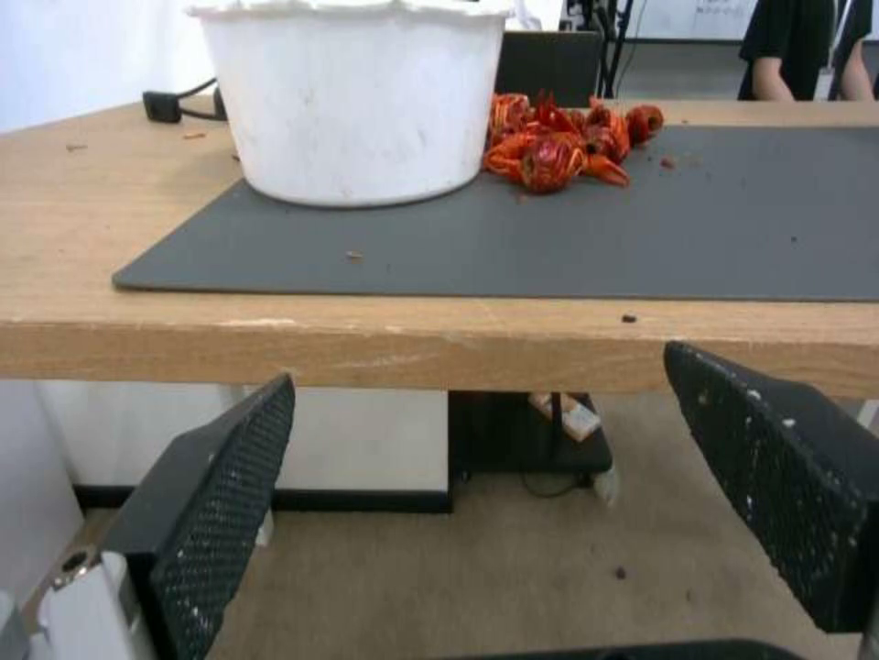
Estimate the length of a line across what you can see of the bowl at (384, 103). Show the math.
True span ≈ 17.5 cm
Opposite edges: (224, 103), (491, 103)
Apparent span = 491 - 224 = 267 px
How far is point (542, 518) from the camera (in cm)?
112.4
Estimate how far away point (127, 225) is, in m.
0.270
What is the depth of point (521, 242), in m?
0.245
